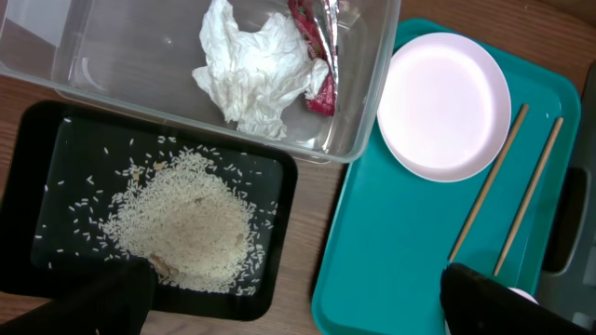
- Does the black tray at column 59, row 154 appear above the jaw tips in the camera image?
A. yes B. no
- A
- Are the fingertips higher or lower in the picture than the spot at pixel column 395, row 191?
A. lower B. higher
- A
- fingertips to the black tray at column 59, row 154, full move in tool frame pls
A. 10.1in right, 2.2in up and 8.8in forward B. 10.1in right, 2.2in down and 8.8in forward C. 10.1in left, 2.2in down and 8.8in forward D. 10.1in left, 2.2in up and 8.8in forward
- C
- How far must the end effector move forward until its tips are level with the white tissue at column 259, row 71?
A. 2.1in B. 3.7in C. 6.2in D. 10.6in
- D
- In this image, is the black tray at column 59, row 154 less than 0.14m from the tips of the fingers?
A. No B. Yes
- A
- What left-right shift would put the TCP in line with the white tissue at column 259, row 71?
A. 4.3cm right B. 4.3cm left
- B
